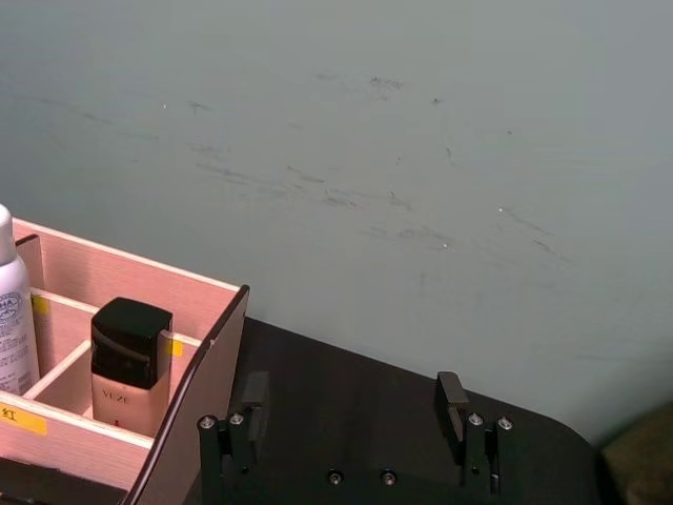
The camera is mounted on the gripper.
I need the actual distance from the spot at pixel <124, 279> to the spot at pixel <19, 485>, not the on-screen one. The distance is about 0.139 m.
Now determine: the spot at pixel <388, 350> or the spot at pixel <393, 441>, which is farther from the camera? The spot at pixel <388, 350> is the farther one.
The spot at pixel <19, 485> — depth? It's roughly 0.220 m from the lens.
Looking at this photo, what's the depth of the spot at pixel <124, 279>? It's about 0.311 m away.
